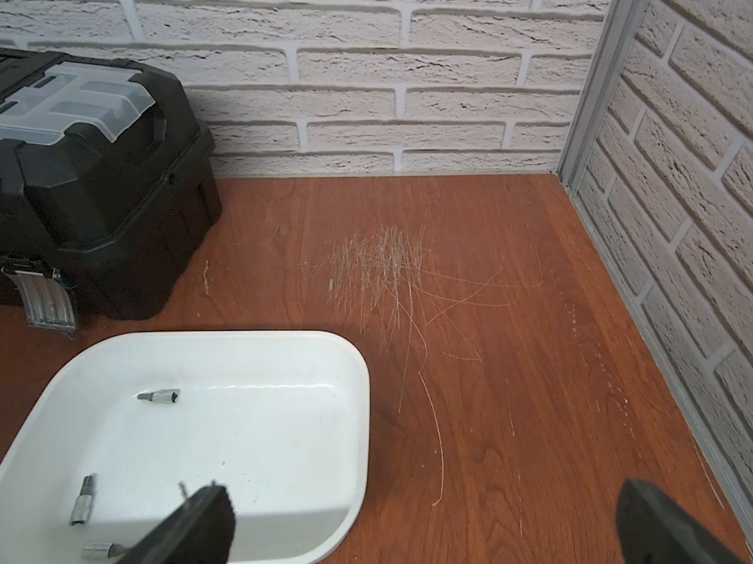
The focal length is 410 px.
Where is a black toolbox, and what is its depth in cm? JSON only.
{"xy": [38, 183], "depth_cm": 31.1}
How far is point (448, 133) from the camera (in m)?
0.627
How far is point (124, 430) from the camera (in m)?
0.354
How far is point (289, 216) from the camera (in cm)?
55.2
